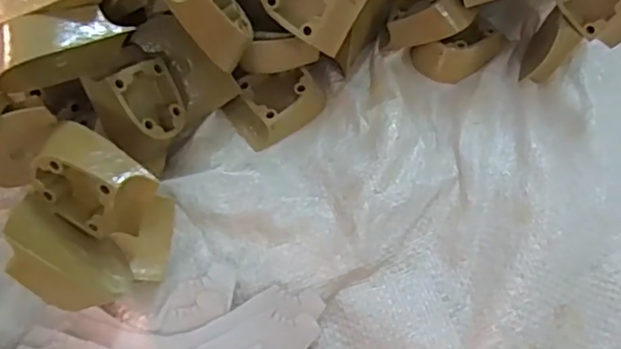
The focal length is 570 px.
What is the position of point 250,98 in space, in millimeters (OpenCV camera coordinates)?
(-33, -42, 320)

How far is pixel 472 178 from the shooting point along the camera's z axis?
300mm

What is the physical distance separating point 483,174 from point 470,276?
0.057 meters

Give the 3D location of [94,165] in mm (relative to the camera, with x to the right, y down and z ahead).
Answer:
(-91, -4, 248)

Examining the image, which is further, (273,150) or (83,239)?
(273,150)

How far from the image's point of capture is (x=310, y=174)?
0.308 metres

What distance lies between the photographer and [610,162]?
309 mm

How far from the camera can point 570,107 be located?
1.066 feet

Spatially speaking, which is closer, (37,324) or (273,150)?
(37,324)

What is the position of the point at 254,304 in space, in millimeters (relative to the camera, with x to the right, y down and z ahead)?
(-26, 61, 269)

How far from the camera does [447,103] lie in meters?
0.330

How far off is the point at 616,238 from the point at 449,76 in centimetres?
12.8

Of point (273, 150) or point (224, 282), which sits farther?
point (273, 150)

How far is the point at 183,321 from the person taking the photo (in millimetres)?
268

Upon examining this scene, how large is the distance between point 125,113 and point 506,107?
0.206 m

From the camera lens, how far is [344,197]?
29.2cm

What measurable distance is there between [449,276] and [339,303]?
0.190 feet

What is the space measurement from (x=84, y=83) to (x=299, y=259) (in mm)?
135

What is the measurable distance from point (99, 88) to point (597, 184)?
10.29 inches

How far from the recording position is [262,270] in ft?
0.919

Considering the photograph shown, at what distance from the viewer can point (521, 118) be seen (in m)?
0.317
